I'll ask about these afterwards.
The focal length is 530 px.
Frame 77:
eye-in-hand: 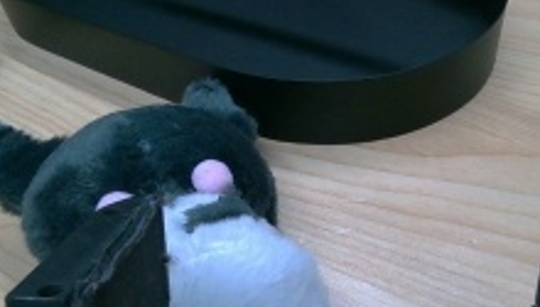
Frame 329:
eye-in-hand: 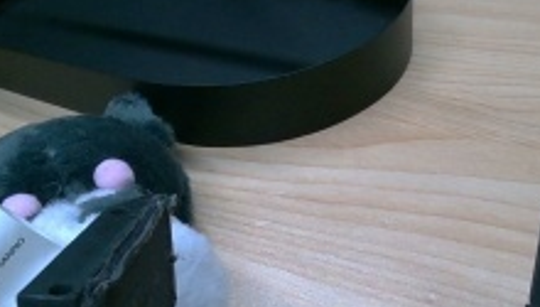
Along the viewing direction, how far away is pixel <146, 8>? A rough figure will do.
Somewhere near 34 cm.
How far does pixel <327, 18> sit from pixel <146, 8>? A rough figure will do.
About 12 cm.
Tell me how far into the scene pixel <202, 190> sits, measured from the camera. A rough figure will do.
Looks like 21 cm.
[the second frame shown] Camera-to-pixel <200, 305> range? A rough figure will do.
Approximately 12 cm.
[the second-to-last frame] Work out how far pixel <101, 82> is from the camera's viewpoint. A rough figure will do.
27 cm.
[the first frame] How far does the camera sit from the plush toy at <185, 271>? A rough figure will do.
Roughly 11 cm.
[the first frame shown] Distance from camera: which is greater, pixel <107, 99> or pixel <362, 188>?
Pixel <107, 99> lies farther out.
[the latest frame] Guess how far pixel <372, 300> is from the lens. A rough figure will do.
15 cm.
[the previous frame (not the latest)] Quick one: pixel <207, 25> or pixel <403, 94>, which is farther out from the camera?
It's pixel <207, 25>.
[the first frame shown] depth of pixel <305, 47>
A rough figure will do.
The depth is 26 cm.
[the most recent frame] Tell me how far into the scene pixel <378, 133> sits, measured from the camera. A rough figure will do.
The camera is 21 cm from pixel <378, 133>.
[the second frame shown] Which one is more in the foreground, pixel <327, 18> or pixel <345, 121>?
Closer: pixel <345, 121>
